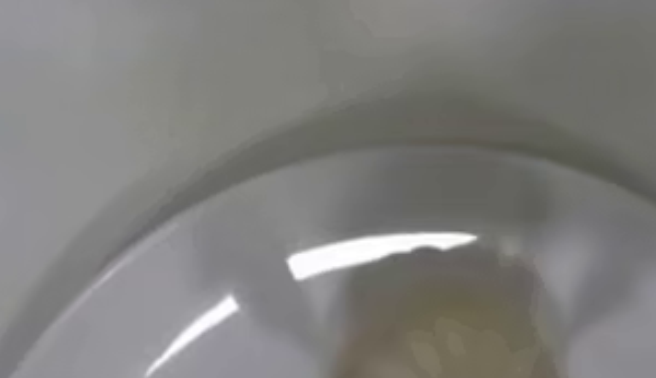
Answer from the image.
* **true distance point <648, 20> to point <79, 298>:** 8.9 inches.
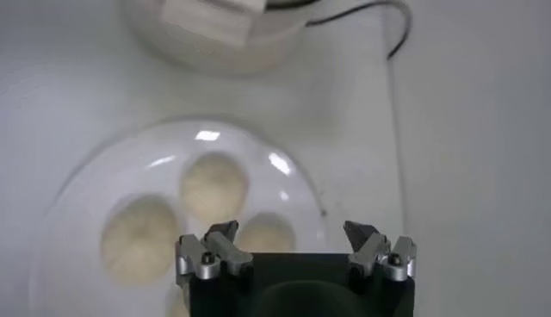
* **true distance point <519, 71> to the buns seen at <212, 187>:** 23.0 inches.
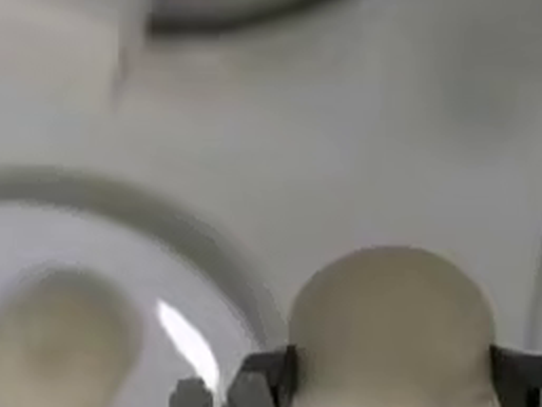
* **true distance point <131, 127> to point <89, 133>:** 1.1 inches.
